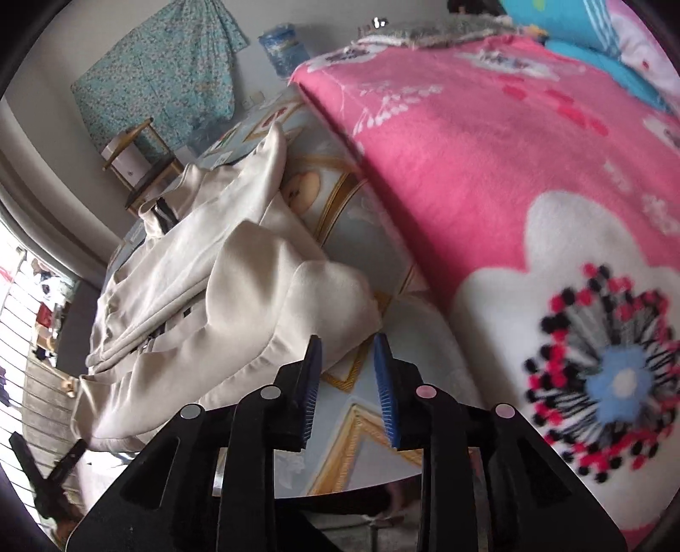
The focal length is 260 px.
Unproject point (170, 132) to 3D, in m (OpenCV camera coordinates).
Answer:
(-1.300, -1.087, 1.373)

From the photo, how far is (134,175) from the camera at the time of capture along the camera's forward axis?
1262mm

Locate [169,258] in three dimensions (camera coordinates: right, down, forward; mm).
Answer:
(-244, -30, 300)

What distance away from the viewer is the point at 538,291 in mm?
123

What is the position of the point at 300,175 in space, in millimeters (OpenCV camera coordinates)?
(-51, -116, 269)

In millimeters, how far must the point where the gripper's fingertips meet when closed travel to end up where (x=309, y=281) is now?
46

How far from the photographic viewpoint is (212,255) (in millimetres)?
243

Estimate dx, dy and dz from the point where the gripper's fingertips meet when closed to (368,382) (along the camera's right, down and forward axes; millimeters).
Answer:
(12, 25, 19)

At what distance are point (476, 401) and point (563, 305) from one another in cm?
7.7

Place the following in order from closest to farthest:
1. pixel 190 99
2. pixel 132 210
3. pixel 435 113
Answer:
pixel 435 113
pixel 132 210
pixel 190 99

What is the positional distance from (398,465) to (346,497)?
4.0 cm

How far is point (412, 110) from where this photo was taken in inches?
9.82

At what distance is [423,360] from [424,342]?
0.037ft

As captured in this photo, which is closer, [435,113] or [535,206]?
[535,206]

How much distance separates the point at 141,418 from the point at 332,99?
52.0cm

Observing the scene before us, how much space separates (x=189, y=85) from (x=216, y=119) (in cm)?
35.9

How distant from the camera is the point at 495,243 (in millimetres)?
149

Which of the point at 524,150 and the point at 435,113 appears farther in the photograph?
the point at 435,113

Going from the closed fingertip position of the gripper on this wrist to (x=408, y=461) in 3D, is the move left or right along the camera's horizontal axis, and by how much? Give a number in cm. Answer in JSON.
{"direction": "right", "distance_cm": 3.4}

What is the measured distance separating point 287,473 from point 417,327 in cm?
13.3

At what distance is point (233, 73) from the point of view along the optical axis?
4.177 ft

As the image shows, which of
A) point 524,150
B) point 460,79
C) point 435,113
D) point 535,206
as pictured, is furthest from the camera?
point 460,79

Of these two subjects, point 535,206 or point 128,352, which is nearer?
point 535,206

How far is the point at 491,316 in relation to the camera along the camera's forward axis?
0.482 feet

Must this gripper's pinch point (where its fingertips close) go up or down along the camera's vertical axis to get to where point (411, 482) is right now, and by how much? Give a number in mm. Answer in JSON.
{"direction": "down", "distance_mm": 77}

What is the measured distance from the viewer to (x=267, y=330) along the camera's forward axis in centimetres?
16.7

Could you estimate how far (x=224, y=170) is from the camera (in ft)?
1.165
